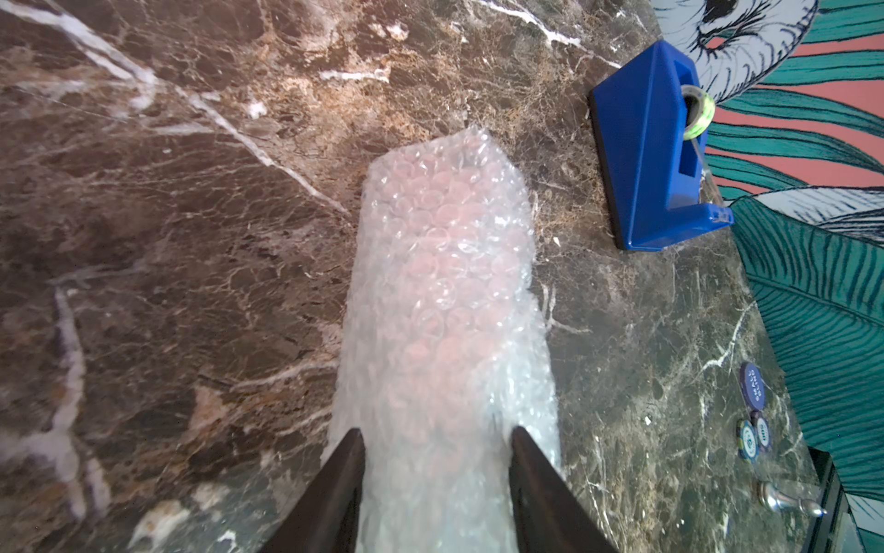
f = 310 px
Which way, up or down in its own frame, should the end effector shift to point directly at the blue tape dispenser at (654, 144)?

Up.

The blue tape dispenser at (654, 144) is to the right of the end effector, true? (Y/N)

Y.

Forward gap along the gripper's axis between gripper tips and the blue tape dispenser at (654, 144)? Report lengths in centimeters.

20.3cm.

